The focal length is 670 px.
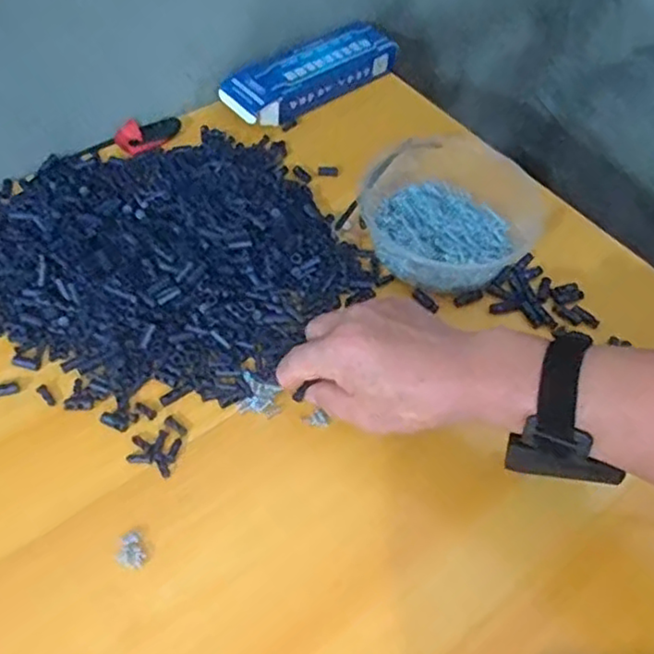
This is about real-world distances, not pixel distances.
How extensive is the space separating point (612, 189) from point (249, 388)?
2.456 feet

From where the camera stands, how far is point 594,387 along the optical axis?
346 mm

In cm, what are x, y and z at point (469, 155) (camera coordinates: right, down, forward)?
(11.9, -14.3, 55.8)

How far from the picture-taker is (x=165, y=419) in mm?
448

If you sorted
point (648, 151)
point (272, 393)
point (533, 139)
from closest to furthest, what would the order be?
point (272, 393) < point (648, 151) < point (533, 139)

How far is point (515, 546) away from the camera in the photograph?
419 millimetres

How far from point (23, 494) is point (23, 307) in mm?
138

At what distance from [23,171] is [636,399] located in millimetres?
504

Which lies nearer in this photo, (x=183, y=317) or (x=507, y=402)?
(x=507, y=402)

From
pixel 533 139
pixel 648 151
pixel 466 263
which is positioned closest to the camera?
pixel 466 263

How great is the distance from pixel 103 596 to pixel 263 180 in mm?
333

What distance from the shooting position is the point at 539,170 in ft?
3.452

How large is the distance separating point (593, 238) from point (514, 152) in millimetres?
537

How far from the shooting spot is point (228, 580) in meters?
0.391

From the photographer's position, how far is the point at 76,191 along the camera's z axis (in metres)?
0.544

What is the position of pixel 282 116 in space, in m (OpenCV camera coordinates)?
(-0.042, -0.197, 0.628)

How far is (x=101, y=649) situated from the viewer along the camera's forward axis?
0.369 metres

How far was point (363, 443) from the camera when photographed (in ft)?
1.461

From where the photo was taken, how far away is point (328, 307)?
20.16 inches

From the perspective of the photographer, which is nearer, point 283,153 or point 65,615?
point 65,615

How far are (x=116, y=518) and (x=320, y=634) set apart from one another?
0.461 ft

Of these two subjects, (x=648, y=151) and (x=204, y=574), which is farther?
(x=648, y=151)

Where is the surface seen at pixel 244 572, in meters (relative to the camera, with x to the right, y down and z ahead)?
(-0.049, 0.144, 0.393)
